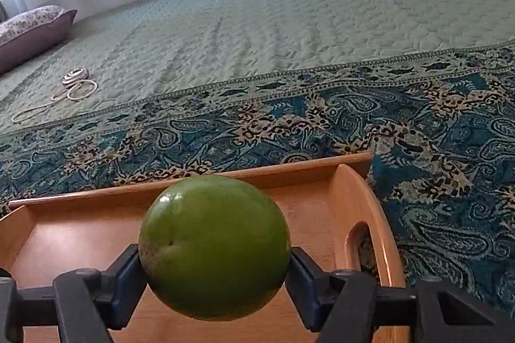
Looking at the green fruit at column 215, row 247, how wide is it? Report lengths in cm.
4.7 cm

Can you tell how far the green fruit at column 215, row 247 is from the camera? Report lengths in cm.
10.9 cm

